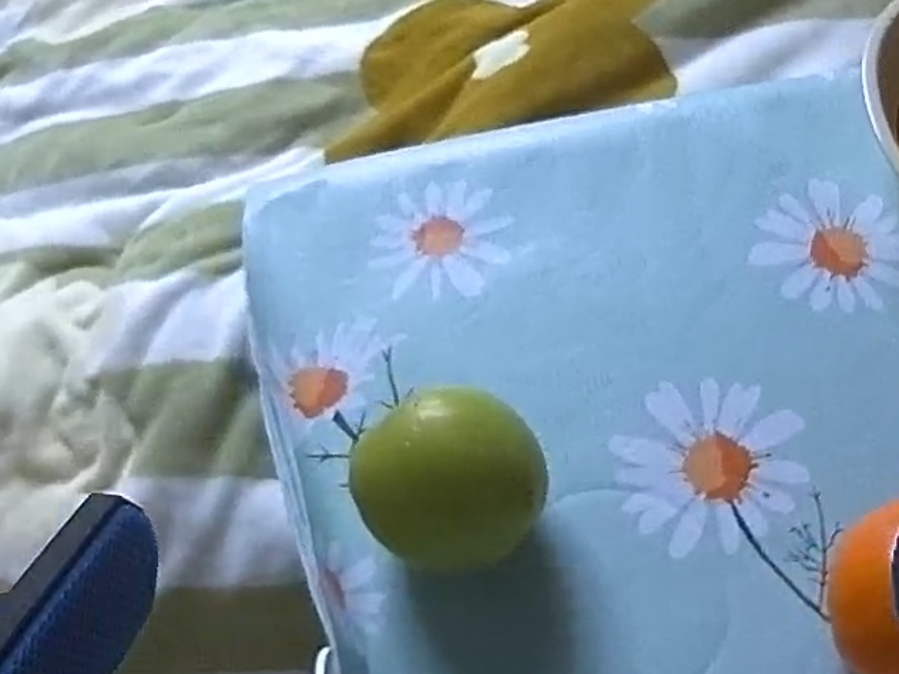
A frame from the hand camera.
Tell me how wide the green apple near (445,478) is.

49 mm

Let me check the distance from the large orange near (864,626) to the green apple near (445,478).

113 mm

What's the depth of the green apple near (445,478) in this frame?

216 mm

